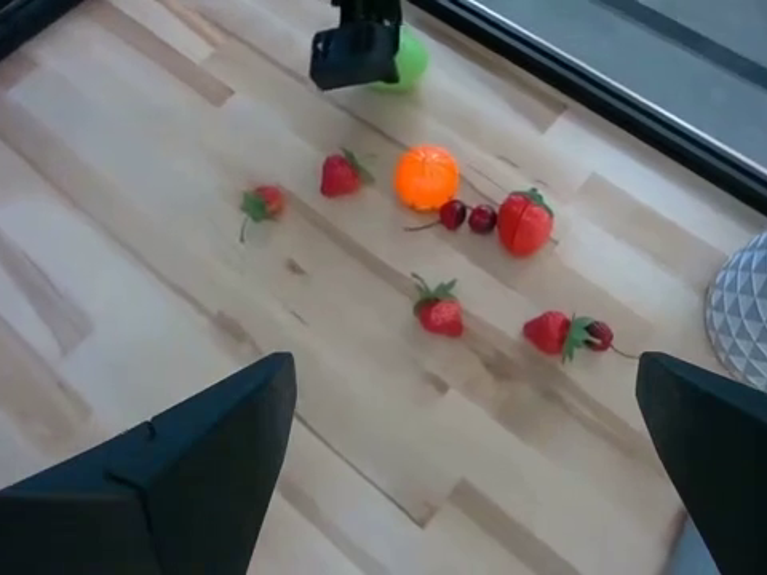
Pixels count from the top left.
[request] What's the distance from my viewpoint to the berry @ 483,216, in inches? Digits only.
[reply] 16
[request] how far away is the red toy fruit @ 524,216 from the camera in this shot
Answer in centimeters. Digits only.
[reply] 39
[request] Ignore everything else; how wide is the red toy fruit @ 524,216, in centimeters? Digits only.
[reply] 4
